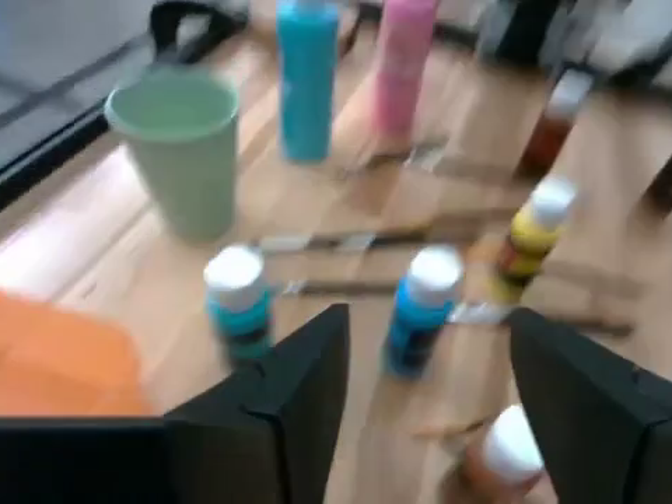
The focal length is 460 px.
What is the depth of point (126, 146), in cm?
28.8
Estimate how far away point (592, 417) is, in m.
0.07
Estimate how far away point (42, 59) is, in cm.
189.9
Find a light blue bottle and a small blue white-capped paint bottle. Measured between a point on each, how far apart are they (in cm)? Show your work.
Light blue bottle: at (308, 114), depth ≈ 39.8 cm
Small blue white-capped paint bottle: at (426, 298), depth ≈ 25.0 cm
Difference in the image plane ≈ 17.4 cm
Depth difference = 39.8 − 25.0 = 14.8 cm
Distance = √(difference in the image plane² + depth difference²) = √(17.4² + 14.8²) = 22.8 cm
